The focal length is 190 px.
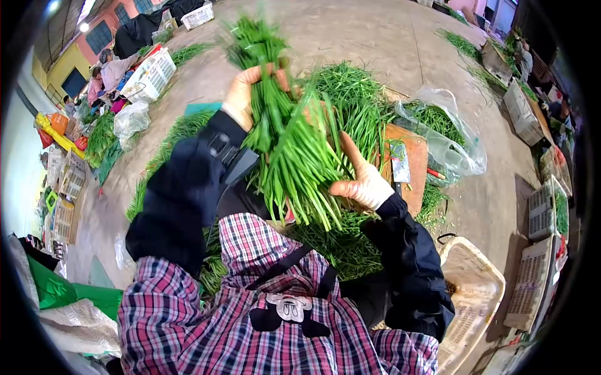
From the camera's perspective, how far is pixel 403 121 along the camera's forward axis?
2.902 ft

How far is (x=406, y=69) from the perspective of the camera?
128.7 cm

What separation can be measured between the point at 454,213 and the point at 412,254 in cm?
86.4

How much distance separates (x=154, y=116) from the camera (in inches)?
52.50

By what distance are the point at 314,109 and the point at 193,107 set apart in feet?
3.260

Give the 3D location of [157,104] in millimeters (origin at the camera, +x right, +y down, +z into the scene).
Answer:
(-1320, -693, 1395)

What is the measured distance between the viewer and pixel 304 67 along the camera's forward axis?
1331 mm

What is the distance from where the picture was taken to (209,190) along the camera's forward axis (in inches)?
10.26

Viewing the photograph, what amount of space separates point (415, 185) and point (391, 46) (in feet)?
5.630

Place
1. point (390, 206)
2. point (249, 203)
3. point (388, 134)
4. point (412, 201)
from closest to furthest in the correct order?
1. point (390, 206)
2. point (249, 203)
3. point (412, 201)
4. point (388, 134)

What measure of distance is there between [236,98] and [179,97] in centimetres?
167.7

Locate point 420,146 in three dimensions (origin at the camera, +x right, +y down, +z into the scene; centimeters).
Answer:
(50.0, -12.1, 64.8)

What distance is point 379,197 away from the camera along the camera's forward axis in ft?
0.953

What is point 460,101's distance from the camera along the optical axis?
3.657 feet

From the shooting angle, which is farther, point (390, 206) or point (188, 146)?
point (390, 206)

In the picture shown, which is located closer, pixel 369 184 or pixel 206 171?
pixel 206 171

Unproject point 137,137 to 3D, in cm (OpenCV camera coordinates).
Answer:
(-139.2, -34.7, 124.4)

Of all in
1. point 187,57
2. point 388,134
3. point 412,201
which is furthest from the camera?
point 187,57

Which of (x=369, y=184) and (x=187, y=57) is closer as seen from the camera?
(x=369, y=184)

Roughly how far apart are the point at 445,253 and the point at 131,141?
213.6 cm

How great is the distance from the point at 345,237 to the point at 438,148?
21.90 inches

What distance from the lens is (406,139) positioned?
666 mm

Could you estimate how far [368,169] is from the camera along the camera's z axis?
0.313 meters
